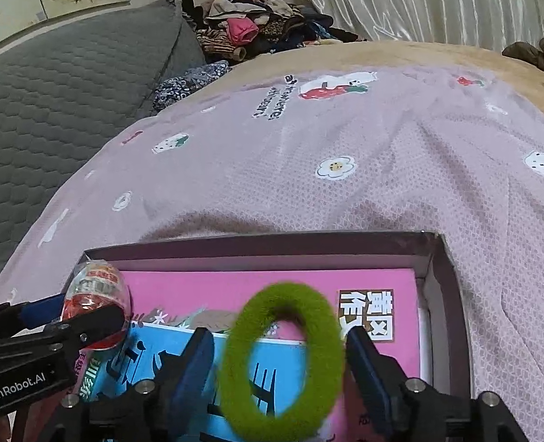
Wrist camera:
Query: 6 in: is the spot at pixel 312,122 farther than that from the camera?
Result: yes
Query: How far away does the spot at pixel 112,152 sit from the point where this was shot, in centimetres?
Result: approximately 54.8 cm
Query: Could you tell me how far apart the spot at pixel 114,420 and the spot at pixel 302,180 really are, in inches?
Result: approximately 8.4 in
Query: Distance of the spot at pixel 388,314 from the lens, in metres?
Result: approximately 0.130 m
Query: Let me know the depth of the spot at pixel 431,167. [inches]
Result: approximately 7.7 in
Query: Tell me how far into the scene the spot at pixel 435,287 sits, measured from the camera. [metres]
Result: approximately 0.123 m
